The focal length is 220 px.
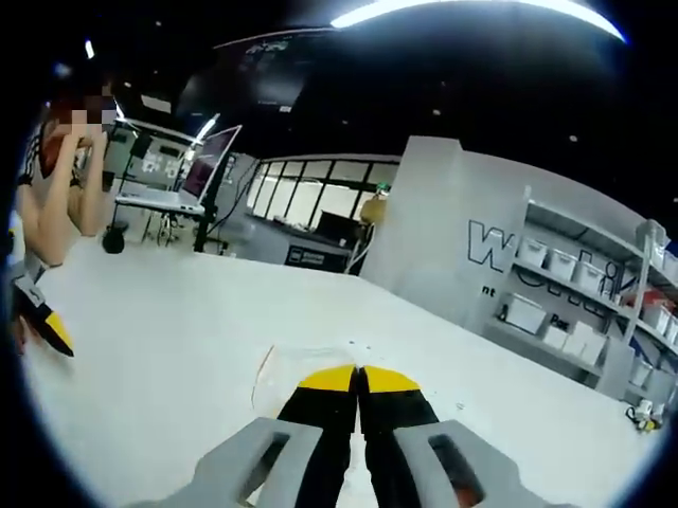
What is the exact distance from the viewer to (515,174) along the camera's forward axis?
202.7 cm

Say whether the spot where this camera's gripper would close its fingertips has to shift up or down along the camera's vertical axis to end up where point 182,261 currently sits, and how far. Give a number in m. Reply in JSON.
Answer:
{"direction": "up", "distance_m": 0.060}

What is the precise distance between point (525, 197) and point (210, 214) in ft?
7.282

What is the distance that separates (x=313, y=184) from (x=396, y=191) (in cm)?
246.5

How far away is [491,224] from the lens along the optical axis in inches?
86.54

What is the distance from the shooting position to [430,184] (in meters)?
2.568

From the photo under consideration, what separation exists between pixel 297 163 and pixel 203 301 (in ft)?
17.790

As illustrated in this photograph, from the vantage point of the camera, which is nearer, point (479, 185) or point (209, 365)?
point (209, 365)

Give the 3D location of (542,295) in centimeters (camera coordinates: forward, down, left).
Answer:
(176.6, 34.9, -207.3)

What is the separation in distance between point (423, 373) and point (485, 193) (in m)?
2.596

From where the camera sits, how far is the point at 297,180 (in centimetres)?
493.0

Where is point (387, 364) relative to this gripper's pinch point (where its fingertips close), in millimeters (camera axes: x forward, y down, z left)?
(244, 126, -51)

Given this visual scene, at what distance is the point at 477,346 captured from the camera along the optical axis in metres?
0.627

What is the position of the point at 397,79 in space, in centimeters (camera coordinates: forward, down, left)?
(182.5, -204.8, -50.2)

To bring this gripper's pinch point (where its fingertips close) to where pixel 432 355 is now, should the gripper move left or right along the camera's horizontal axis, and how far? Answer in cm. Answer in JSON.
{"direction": "right", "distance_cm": 17.7}

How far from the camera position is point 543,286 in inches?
69.65

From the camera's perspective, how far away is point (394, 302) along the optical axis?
2.891ft

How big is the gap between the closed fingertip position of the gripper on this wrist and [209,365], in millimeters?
204

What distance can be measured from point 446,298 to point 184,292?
1.122m

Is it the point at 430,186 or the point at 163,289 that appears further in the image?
the point at 430,186

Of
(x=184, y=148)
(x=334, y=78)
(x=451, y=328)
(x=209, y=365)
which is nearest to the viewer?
(x=209, y=365)

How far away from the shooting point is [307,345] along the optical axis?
347mm

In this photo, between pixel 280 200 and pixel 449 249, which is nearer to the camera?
pixel 449 249

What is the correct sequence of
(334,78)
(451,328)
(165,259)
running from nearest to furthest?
(165,259)
(451,328)
(334,78)

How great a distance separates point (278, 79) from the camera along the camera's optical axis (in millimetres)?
418

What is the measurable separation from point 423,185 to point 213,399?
2.890 meters

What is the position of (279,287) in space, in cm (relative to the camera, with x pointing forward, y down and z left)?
(57.4, 6.3, 19.6)
